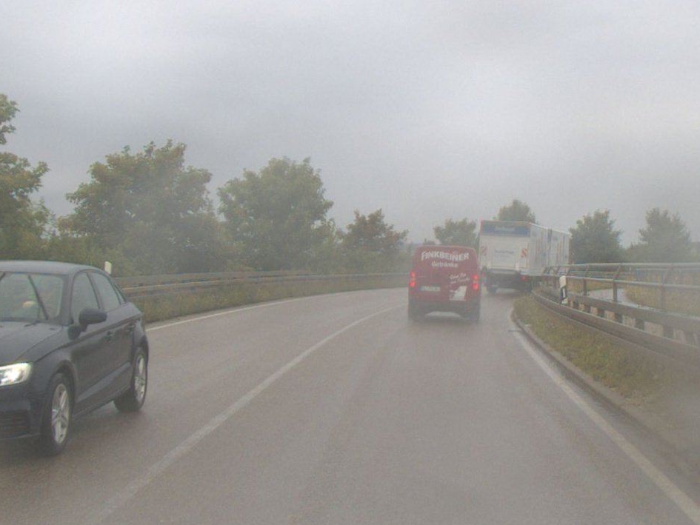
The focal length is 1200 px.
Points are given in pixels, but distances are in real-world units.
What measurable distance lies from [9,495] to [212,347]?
13030 mm

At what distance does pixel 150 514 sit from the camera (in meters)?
7.48

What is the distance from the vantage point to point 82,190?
42.7m

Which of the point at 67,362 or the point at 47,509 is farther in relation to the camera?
the point at 67,362

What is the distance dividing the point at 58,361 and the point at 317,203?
47535mm

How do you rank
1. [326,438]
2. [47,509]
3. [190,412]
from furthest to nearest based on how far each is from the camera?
[190,412], [326,438], [47,509]

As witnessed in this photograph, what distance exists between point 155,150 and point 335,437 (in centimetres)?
3317

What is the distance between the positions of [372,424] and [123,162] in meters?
32.5

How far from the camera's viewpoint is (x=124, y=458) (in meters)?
9.53

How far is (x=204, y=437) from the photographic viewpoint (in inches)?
418

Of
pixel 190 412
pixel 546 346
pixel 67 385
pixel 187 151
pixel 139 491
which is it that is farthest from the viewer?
pixel 187 151

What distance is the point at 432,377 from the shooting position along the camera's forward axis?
54.3 feet

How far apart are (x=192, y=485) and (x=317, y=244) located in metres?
49.0

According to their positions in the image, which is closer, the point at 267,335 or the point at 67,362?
the point at 67,362

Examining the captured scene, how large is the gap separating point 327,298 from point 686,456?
39481 millimetres

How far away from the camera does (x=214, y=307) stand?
106ft

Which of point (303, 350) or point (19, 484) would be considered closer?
point (19, 484)

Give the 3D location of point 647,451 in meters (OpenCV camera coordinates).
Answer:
(2.54, 1.54, 10.04)

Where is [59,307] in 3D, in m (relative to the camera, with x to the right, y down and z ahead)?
(-2.58, 0.38, 10.84)

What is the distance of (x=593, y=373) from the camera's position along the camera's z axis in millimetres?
16164

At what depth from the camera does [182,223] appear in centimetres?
4308

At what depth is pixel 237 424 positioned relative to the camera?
1133cm

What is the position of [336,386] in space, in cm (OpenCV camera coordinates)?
(-16, 150, 1516)
